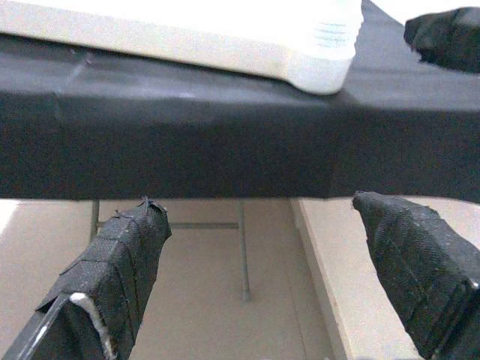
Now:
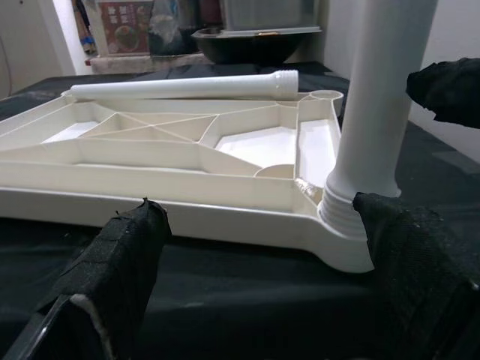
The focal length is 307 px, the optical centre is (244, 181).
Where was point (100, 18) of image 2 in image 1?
out of view
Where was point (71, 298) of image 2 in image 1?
on the gripper
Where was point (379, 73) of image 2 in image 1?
out of view
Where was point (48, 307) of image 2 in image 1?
on the gripper
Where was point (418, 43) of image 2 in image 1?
out of view
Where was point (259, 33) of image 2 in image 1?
out of view
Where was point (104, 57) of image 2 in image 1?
out of view
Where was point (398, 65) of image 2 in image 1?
out of view
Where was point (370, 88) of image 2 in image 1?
out of view
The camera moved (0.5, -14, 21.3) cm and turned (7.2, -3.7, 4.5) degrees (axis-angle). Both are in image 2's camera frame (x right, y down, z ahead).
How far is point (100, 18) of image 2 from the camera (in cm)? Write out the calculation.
Match in image 1: out of view, so can't triangulate
Estimated depth ≈ 110.9 cm
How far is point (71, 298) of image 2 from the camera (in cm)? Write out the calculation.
Match in image 1: it moves with the camera, so can't triangulate
Estimated depth ≈ 5.7 cm
